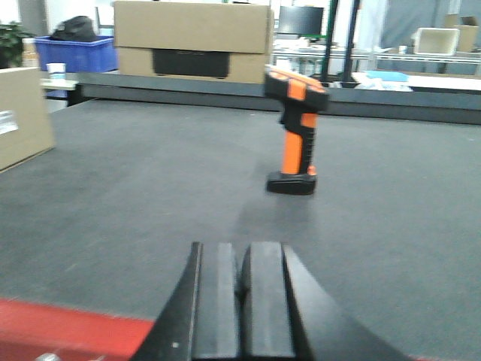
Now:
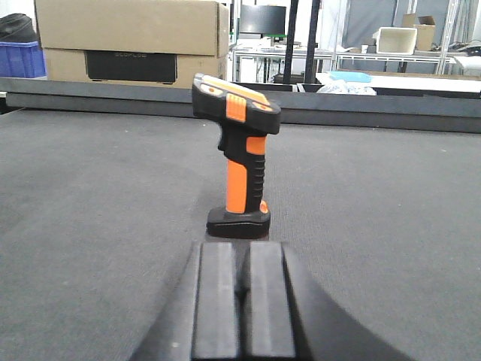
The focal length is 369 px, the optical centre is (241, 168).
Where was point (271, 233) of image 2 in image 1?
[315, 193]
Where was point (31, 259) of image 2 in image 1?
[141, 199]
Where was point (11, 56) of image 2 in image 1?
[77, 53]
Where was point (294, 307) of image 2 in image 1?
on the gripper
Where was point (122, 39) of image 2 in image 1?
[183, 39]
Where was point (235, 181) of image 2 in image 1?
[291, 148]
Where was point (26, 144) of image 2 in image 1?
[109, 125]
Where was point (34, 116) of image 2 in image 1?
[108, 105]
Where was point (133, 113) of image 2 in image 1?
[190, 104]
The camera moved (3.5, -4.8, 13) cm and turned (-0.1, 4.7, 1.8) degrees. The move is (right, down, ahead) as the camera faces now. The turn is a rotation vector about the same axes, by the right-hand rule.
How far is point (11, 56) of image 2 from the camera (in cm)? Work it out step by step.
In image 1: (77, 53)
Lens distortion: small
Corrected for the turn = (77, 53) rotated by (0.1, -4.7, -1.8) degrees = (35, 53)
Disparity in x = 35 − 11 = 24 px
Pixels from centre = 35 − 241 = -206 px
Depth = (focal length × move right − pixels from centre × move ahead) ÷ disparity = (369 × 3.5 − (-206) × 13) ÷ 24 = (1291.5 − (-2678)) ÷ 24 = 3969.5 ÷ 24 = 165.4 cm
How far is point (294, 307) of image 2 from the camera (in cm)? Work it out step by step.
In image 1: it moves with the camera, so can't triangulate
Estimated depth ≈ 8.4 cm
